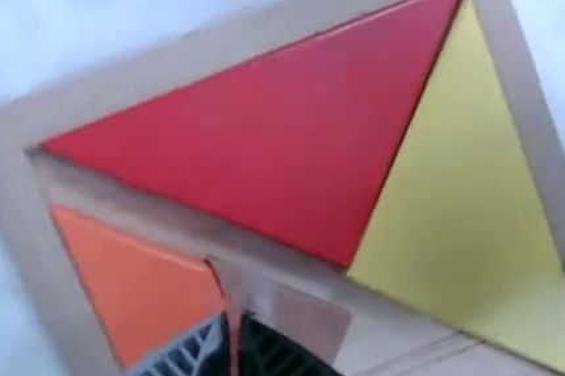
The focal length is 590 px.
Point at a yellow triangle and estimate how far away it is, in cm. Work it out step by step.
Location: (456, 243)
Edge pixels: (357, 252), (536, 191)
Span in the image = √((536 − 357)² + (252 − 191)²) = 189 px
Actual span ≈ 4.4 cm
Depth = focal length × actual span / span in the image = 590 × 4.4 / 189 = 13.7 cm
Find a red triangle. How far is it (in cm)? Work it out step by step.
Location: (281, 143)
Edge pixels: (251, 60), (327, 259)
Span in the image = √((327 − 251)² + (259 − 60)²) = 213 px
Actual span ≈ 4.6 cm
Depth = focal length × actual span / span in the image = 590 × 4.6 / 213 = 12.7 cm
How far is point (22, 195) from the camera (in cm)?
12.3
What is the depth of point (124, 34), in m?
0.129
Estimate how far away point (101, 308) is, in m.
0.126
